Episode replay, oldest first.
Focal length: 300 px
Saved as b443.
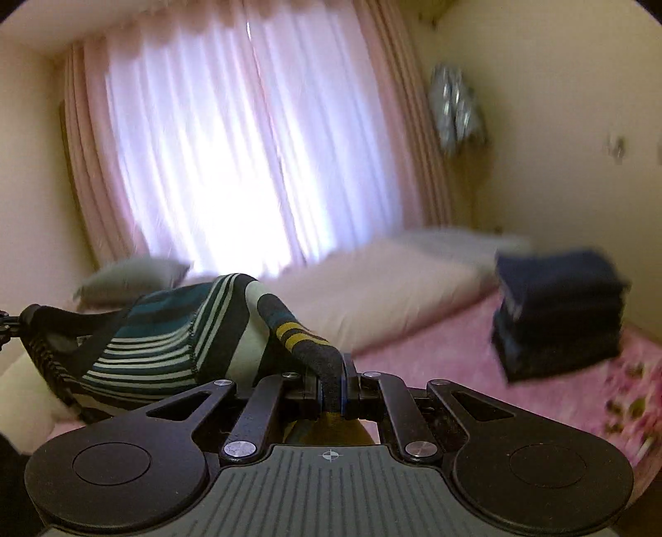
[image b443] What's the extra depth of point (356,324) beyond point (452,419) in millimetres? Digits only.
869
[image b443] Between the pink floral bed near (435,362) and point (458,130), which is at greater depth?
point (458,130)
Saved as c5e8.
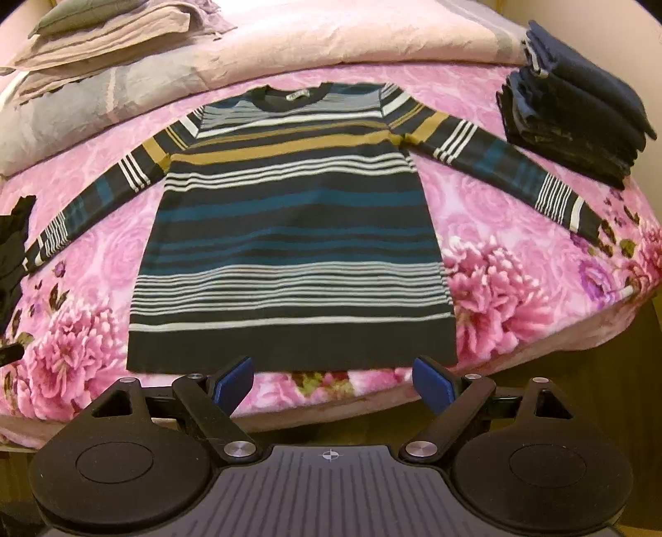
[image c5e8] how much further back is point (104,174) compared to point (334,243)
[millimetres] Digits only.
83
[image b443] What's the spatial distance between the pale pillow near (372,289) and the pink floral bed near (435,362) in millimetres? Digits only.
361
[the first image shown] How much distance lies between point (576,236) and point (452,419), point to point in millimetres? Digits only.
1824
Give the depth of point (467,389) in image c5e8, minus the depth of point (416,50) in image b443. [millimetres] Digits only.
-1463
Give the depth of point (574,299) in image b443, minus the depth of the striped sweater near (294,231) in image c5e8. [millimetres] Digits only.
74
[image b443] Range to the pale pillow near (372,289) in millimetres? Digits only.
1068
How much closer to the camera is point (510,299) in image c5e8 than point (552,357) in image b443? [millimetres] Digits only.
177
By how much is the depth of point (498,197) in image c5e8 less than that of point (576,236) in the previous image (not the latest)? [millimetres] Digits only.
801
